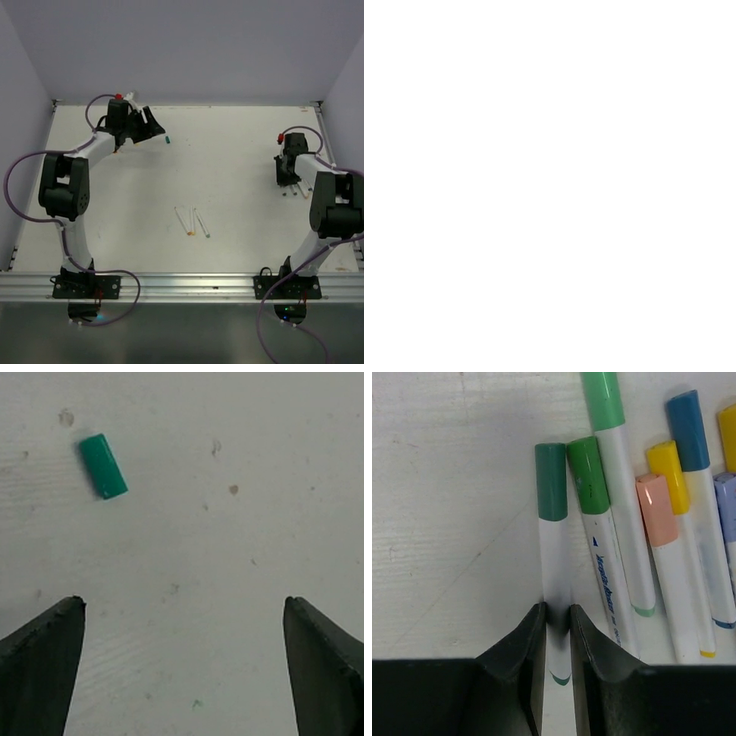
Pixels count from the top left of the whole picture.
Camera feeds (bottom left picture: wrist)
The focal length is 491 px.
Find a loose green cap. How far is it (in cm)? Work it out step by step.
Location: (102, 466)
Edge pixels: (89, 438), (114, 496)
Size in the image = √((114 - 89)² + (496 - 438)²) = 63 px
Real size ≈ 3.1 cm
Depth = focal length · real size / size in the image = 491 · 3.1 / 63 = 24.2 cm
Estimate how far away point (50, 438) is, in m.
0.227
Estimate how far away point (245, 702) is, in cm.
29.9
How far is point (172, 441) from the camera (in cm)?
26.8
